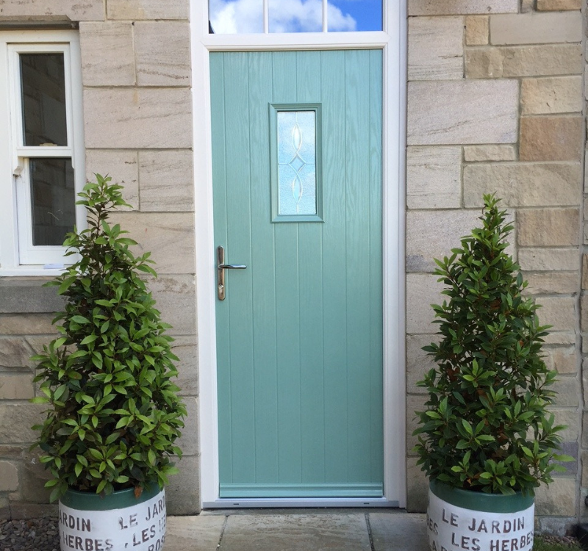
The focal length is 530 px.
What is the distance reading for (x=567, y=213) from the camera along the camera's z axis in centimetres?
262

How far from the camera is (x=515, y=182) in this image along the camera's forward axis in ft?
8.63

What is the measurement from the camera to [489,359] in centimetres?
219

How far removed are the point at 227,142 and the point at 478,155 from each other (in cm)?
126

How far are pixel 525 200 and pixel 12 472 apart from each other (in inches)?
116

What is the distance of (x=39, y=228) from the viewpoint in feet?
9.34

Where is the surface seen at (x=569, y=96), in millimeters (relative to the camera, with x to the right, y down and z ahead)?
(1332, -866, 2584)

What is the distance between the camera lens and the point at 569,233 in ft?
8.63

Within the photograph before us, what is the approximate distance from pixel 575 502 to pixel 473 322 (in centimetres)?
124

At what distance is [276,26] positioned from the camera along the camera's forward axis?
8.95 ft

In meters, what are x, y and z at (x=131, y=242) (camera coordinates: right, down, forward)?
(-0.68, -0.14, 2.24)

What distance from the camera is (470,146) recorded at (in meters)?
2.63

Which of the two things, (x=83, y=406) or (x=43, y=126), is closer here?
(x=83, y=406)

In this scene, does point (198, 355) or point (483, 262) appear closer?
point (483, 262)

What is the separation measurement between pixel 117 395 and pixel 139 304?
397 mm

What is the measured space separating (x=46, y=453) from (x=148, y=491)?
60 cm

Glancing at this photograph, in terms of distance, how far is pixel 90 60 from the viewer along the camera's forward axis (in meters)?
2.62

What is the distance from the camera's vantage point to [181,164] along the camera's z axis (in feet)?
8.71

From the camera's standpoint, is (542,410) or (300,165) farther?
(300,165)

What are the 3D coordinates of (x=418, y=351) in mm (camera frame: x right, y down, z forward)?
(631, 385, 2703)

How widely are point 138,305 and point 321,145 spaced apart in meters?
1.26
